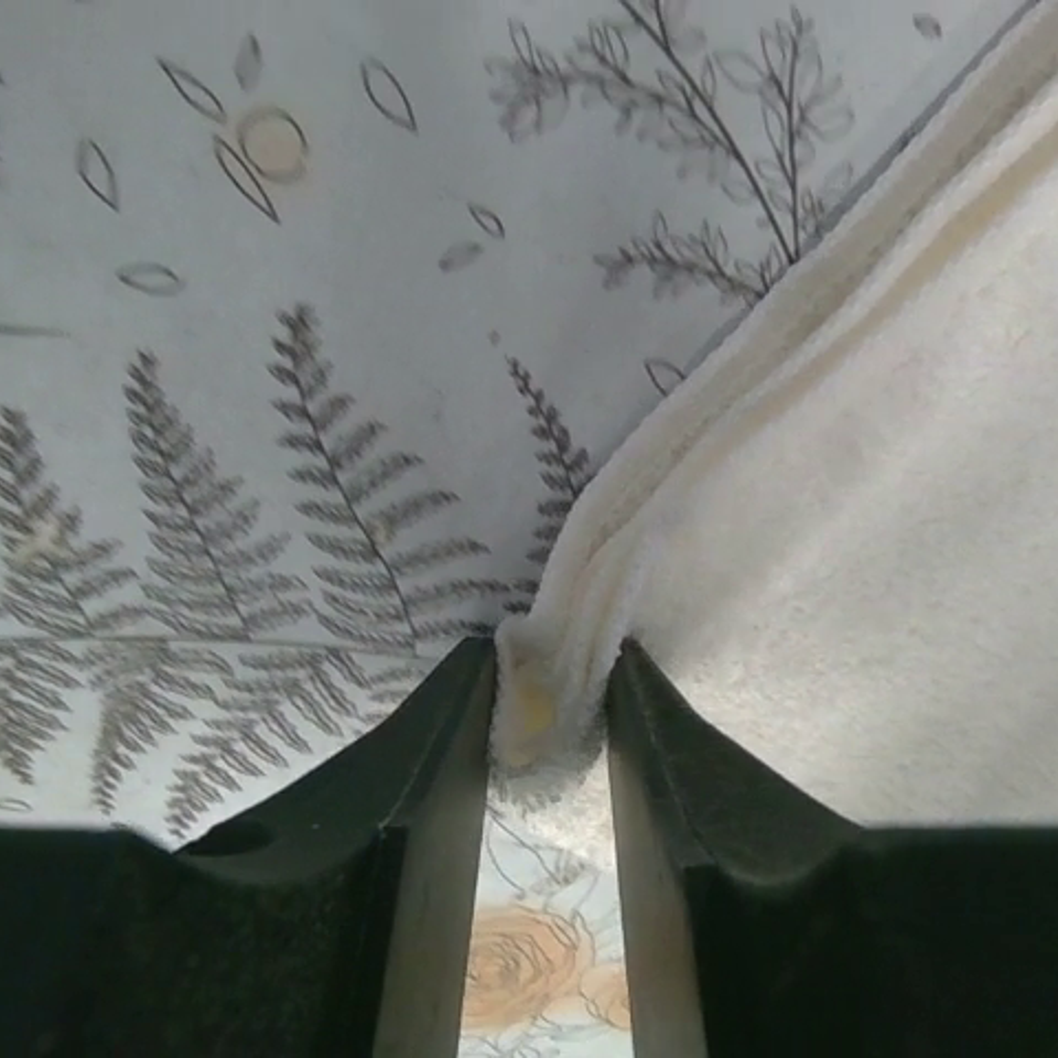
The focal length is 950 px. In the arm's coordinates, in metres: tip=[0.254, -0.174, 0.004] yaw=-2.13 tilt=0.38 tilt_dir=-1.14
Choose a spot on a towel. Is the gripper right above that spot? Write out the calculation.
Towel: pixel (1037, 534)
Going straight down, the gripper lands at: (548, 663)
Offset right in the image ≈ 0.081 m
Offset up in the image ≈ 0.014 m
Image right, in the arm's axes = (cos(yaw), sin(yaw)) = (cos(-2.13), sin(-2.13)) = (-0.531, -0.848)
Image up, in the arm's axes = (-sin(yaw), cos(yaw)) = (0.848, -0.531)
Move = offset right × image right + offset up × image up = 0.081 × (-0.531, -0.848) + 0.014 × (0.848, -0.531) = (-0.031, -0.076) m
New position = tip + move = (0.254, -0.174) + (-0.031, -0.076) = (0.223, -0.250) m
Distance to move = √((-0.031)² + (-0.076)²) = 0.082 m
Lined up (within 0.02 m)? 0.082 ≥ 0.02, so no
